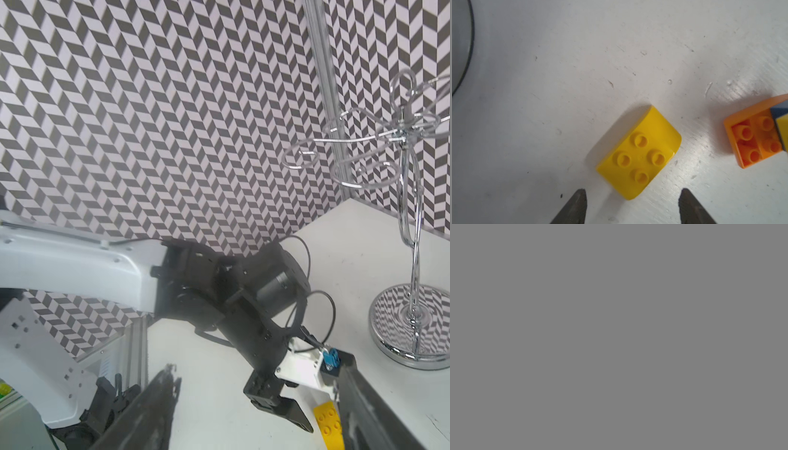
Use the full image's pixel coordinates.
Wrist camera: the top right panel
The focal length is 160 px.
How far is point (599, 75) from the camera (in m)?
0.124
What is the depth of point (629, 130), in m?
0.119
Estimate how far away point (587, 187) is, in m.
0.125
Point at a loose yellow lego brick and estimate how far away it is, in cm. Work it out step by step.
Position in the image: (640, 154)
Edges: (612, 186), (669, 123)
Size in pixels = sqrt((669 - 612)^2 + (186 - 123)^2) = 85 px
Real size: about 5.6 cm
Depth = focal length * real size / size in pixels = 160 * 5.6 / 85 = 10.5 cm
